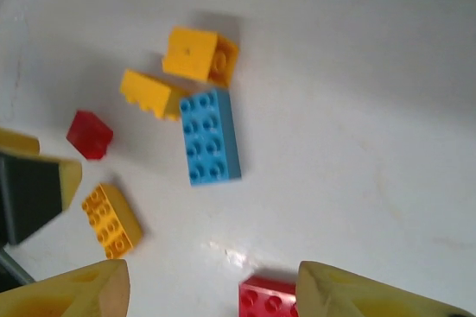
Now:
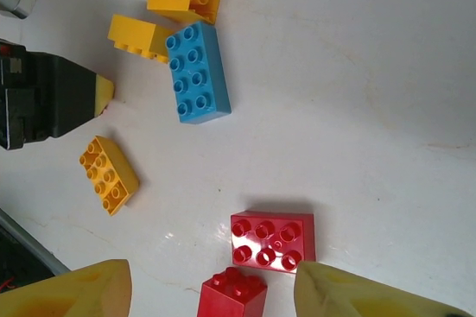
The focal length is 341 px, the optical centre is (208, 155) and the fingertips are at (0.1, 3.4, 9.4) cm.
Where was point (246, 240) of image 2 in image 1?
[254, 311]
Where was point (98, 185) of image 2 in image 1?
[100, 233]
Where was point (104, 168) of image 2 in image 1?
[107, 217]
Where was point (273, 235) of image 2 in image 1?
[281, 309]
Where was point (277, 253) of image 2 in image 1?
out of view
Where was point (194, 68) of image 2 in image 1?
[208, 136]
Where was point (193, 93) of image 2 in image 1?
[206, 160]
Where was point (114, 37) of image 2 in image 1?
[125, 92]
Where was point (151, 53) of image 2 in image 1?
[164, 114]
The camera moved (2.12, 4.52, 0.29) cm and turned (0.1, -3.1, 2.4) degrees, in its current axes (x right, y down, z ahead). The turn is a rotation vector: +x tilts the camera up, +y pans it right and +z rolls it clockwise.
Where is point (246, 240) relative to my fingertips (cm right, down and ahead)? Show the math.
Match in image 1: (254, 311)
Lens distortion: small
Without the rotation = (254, 311) rotated by (-0.1, 3.1, -2.4) degrees = (280, 311)
Shift in y = 311 − 240 = 71 px
Pixels from centre = 311 − 155 = 156 px
Depth = (focal length × move down − pixels from centre × move ahead) ÷ shift = (341 × 4.52 − 156 × 0.29) ÷ 71 = (1541.32 − 45.24) ÷ 71 = 1496.08 ÷ 71 = 21.1 cm
Right of the camera = (x − centre x) × depth ÷ focal length = (246 − 208) × 21.1 ÷ 341 = 2.4 cm
Down from the camera = (y − centre y) × depth ÷ focal length = (240 − 155) × 21.1 ÷ 341 = 5.3 cm
From the fingertips = (right, down, depth) − fingertips = (2.4, 5.3, 21.1) − (0.1, 3.4, 9.4) = (2.3, 1.9, 11.7) cm
Between the fingers? no
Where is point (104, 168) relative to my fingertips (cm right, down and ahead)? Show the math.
Match in image 1: (107, 217)
Lens distortion: small
Without the rotation = (107, 217) rotated by (-0.1, 3.1, -2.4) degrees = (129, 220)
Shift in y = 220 − 168 = 52 px
Pixels from centre = 220 − 155 = 65 px
Depth = (focal length × move down − pixels from centre × move ahead) ÷ shift = (341 × 4.52 − 65 × 0.29) ÷ 52 = (1541.32 − 18.85) ÷ 52 = 1522.47 ÷ 52 = 29.3 cm
Right of the camera = (x − centre x) × depth ÷ focal length = (104 − 208) × 29.3 ÷ 341 = -8.9 cm
Down from the camera = (y − centre y) × depth ÷ focal length = (168 − 155) × 29.3 ÷ 341 = 1.1 cm
From the fingertips = (right, down, depth) − fingertips = (-8.9, 1.1, 29.3) − (0.1, 3.4, 9.4) = (-9.0, -2.3, 19.9) cm
Between the fingers? no
